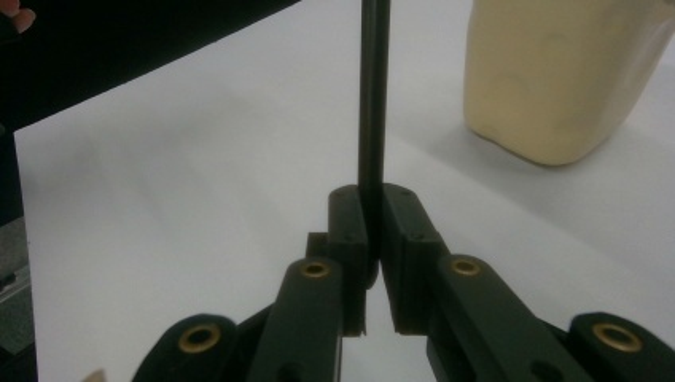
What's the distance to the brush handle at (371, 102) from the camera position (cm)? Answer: 8.2
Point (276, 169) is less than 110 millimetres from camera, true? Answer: Nope.
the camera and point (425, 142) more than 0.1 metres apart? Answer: Yep.
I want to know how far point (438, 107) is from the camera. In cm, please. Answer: 27.8
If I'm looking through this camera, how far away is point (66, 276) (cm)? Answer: 23.4
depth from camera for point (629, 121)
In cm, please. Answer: 23.2
